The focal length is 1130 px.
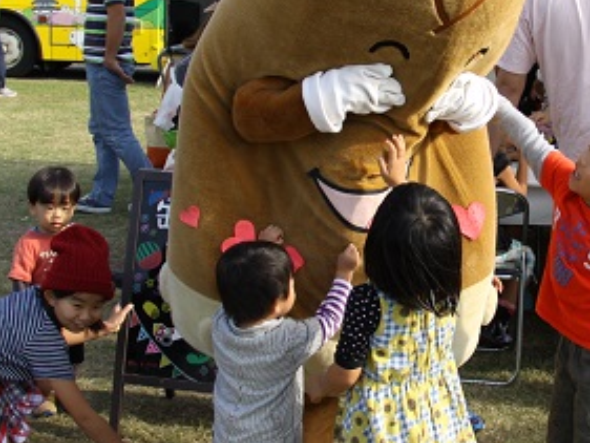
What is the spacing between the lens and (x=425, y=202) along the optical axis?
271 cm

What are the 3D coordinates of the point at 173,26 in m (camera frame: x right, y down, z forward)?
(-1.68, -2.71, 15.80)

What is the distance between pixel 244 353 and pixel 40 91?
12.2 metres

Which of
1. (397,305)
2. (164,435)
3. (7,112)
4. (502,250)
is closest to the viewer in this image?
(397,305)

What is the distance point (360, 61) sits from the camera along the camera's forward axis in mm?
2941

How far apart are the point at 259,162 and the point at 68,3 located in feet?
43.8

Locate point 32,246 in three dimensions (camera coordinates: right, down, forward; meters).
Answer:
(-0.98, 0.09, 4.38)

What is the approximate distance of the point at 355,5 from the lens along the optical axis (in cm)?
281

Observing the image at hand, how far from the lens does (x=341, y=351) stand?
9.23ft

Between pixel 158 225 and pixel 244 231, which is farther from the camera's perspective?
pixel 158 225

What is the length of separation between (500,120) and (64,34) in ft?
44.2

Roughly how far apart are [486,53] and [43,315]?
1.72 m

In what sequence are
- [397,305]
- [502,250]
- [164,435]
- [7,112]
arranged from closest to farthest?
[397,305]
[164,435]
[502,250]
[7,112]

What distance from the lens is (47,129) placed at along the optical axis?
11.5 meters

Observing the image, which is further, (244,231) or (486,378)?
(486,378)

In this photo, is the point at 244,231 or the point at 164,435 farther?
the point at 164,435

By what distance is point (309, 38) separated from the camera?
115 inches

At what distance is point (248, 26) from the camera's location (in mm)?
3017

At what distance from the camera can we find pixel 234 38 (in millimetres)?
3073

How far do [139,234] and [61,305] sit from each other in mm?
754

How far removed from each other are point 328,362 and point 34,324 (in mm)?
1130

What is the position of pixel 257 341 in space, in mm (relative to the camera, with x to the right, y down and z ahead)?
(-97, 314, 3032)

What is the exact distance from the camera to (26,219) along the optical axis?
7568 mm
